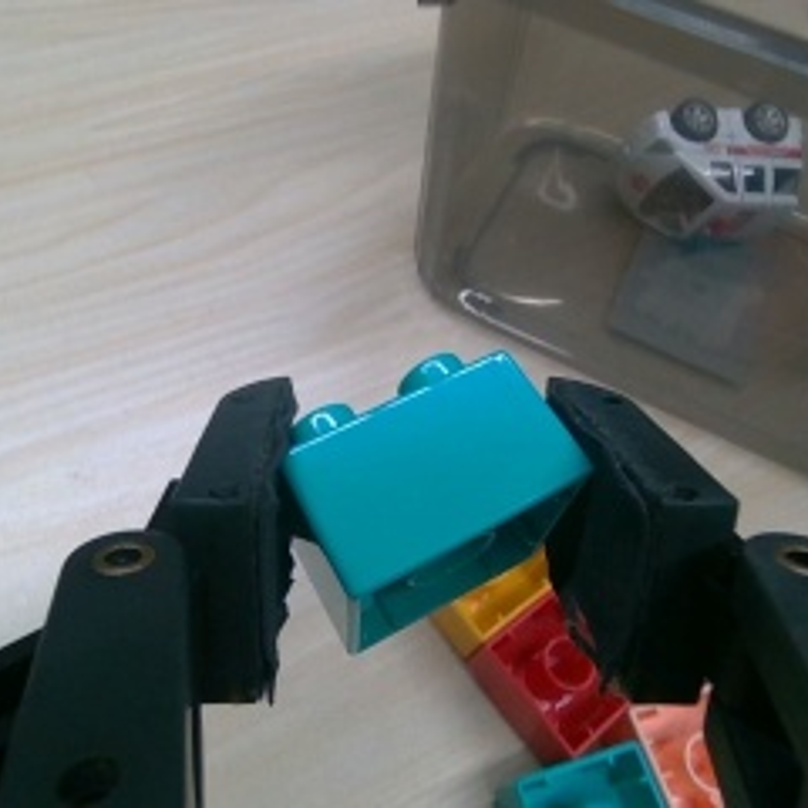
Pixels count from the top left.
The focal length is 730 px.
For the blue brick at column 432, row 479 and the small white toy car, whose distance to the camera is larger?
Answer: the small white toy car
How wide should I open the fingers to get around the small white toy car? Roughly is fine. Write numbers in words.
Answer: six centimetres
